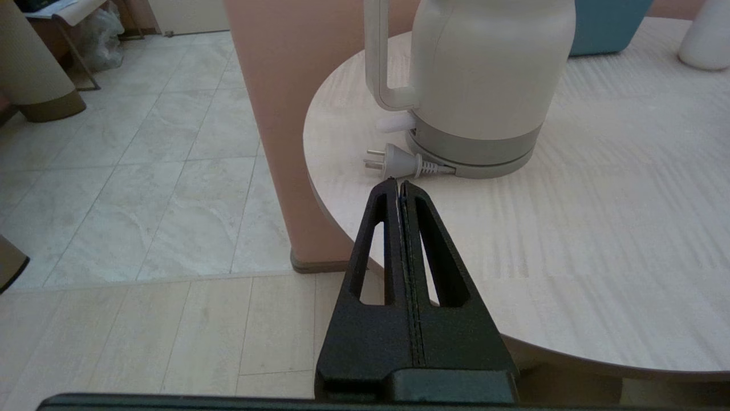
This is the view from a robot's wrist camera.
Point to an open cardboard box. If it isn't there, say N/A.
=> N/A
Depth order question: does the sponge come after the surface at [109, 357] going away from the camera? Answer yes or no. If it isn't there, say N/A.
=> N/A
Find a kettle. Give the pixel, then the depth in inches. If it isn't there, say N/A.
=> [490, 74], 12.0 in
